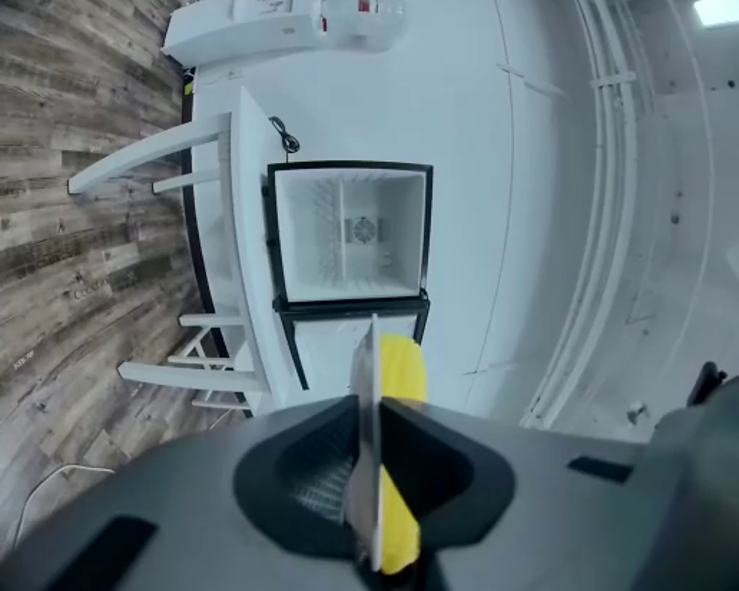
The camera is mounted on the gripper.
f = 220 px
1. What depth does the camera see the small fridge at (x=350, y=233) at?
79.5 cm
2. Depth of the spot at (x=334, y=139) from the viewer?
102.3 cm
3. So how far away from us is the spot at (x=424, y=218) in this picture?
60.5 cm
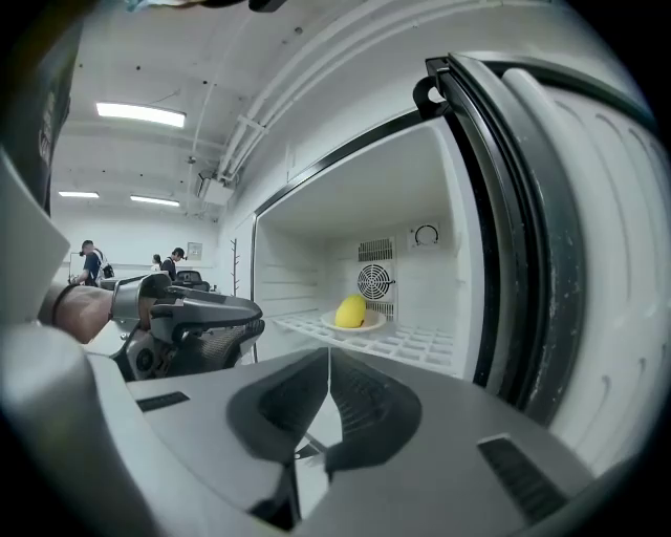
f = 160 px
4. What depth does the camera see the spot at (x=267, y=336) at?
34.6 cm
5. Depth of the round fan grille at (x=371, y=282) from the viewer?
36.2 cm
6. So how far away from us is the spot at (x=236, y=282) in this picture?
254.7 cm
